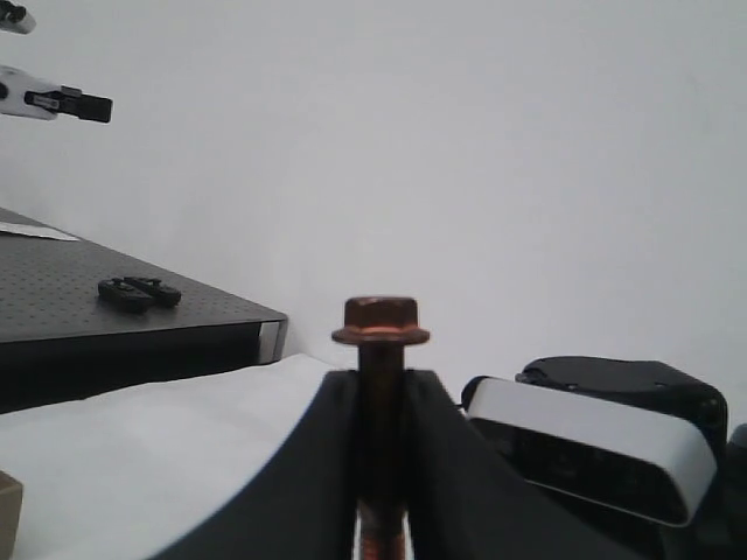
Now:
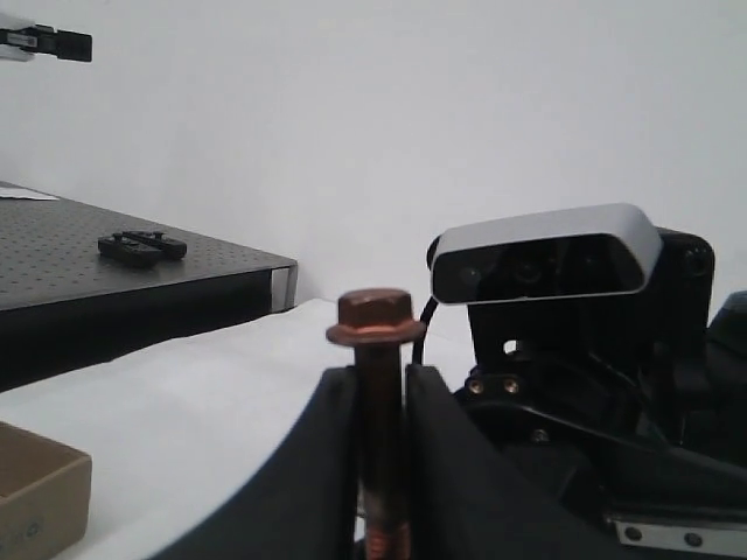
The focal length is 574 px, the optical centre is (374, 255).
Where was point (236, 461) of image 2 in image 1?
[169, 507]
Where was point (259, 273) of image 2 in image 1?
[249, 325]
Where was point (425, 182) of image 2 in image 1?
[412, 250]
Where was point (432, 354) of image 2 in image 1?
hidden
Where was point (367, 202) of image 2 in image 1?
[358, 265]
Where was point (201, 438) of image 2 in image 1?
[143, 481]
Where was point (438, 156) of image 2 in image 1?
[426, 227]
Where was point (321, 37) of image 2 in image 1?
[327, 110]
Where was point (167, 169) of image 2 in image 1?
[180, 220]
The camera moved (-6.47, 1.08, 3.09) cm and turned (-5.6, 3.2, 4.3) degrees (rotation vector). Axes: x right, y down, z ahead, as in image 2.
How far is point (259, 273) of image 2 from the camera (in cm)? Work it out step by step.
Same point in image 1: (249, 325)
Lens distortion: small
Corrected for the turn = (249, 325) rotated by (5.6, -3.2, -4.3) degrees = (220, 280)
Shift in x = 220 − 259 = -39 px
Pixels from centre = 220 − 374 = -154 px
Depth = (focal length × move right − pixels from centre × move ahead) / shift = (574 × (-6.47) − (-154) × 3.09) / (-39) = (-3713.78 − (-475.86)) / (-39) = -3237.92 / (-39) = 83.0 cm
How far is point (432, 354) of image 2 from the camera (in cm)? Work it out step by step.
Same point in image 1: hidden, so can't triangulate
Depth by eye ≈ 65.7 cm
